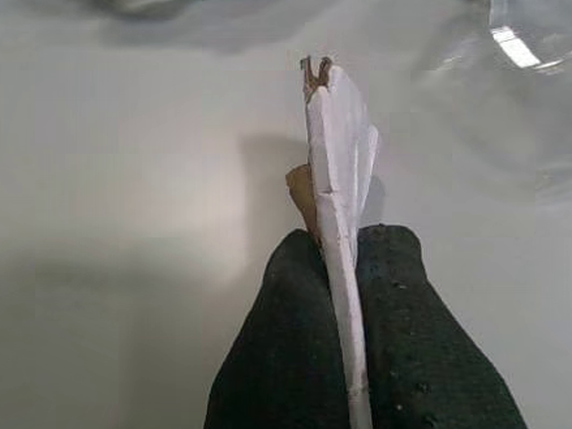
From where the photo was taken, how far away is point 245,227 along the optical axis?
0.384 feet

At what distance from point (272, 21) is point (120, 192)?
0.234ft

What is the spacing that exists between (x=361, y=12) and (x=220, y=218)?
0.272ft

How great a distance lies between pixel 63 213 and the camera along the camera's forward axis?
4.74 inches

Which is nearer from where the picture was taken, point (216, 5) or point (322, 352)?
point (322, 352)

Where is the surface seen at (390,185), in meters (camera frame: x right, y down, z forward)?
(0.024, -0.006, 0.123)

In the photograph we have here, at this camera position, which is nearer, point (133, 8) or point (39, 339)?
point (39, 339)

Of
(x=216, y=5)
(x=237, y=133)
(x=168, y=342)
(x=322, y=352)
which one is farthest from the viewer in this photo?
(x=216, y=5)

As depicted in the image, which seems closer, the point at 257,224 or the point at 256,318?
the point at 256,318

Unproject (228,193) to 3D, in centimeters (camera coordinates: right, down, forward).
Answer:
(-1.3, -0.5, 12.3)

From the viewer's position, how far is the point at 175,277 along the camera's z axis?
0.110m

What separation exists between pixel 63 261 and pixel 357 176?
64mm

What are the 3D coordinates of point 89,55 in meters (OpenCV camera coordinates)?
(-0.056, -0.045, 0.151)

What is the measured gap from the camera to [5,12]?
16.3 cm

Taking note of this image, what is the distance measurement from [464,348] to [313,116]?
1.64 inches

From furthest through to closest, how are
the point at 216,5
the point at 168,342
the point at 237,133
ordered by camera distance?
1. the point at 216,5
2. the point at 237,133
3. the point at 168,342

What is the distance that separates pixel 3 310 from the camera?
107 millimetres

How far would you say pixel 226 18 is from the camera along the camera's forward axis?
0.523ft

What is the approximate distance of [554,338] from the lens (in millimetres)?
101

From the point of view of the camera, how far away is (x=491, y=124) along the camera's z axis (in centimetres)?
13.4

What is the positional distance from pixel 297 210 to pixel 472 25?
8.2 centimetres

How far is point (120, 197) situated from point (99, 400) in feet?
0.151

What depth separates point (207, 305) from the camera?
106mm
